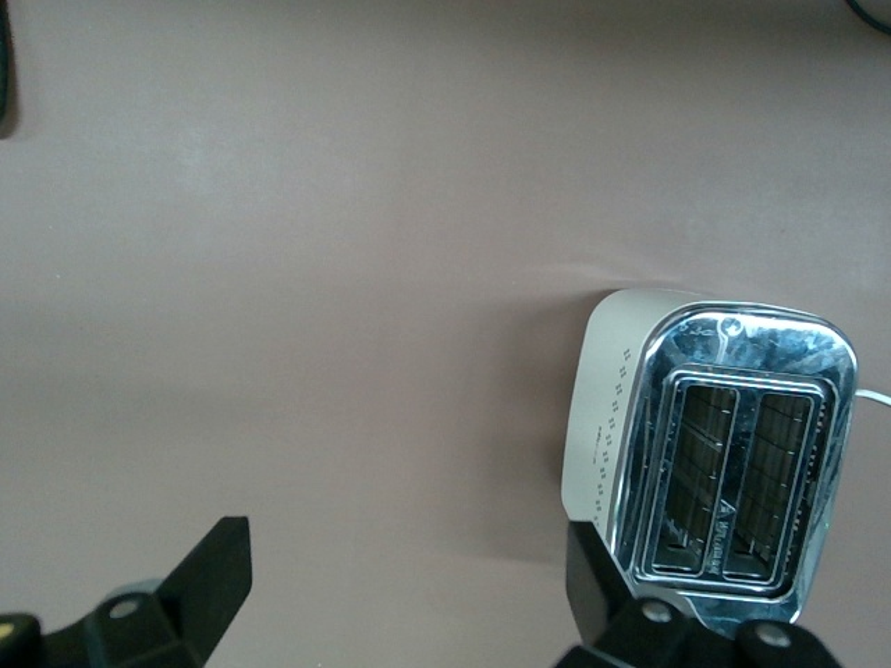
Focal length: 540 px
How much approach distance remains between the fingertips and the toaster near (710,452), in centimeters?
20.9 cm along the approach axis.

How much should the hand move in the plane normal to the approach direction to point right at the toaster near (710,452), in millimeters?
It's 198 mm right and 48 mm down.

